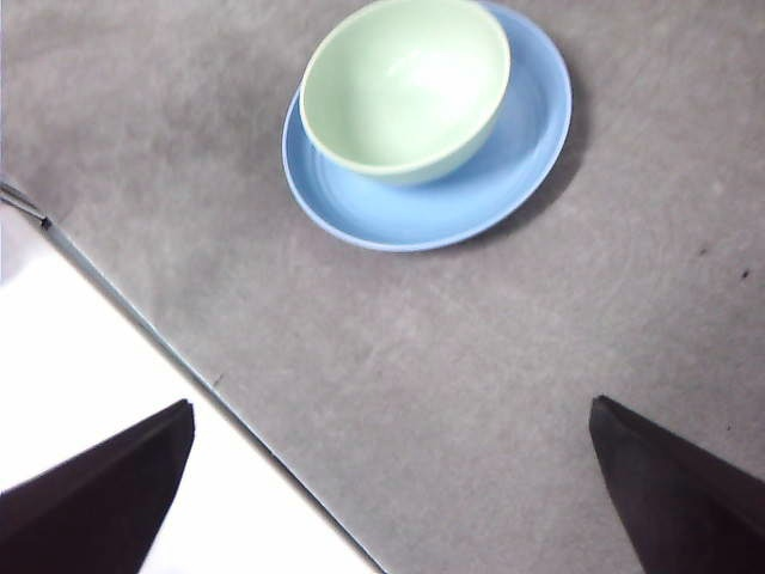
(1) Sideways direction to move the gripper away from the plate near (371, 214)?
Solution: Right
(2) Does the distance from the fingertips to the green bowl near (402, 90), in a straight line, come to at most 49 cm?
Solution: Yep
(3) To reach the plate near (371, 214) in this image, which way should the green bowl near (402, 90) go vertically?
Solution: Down
